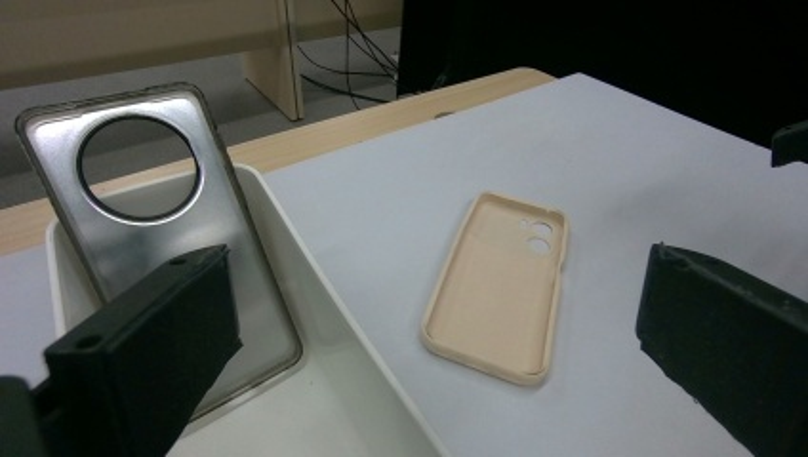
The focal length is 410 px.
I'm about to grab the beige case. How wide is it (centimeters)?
8.3 centimetres

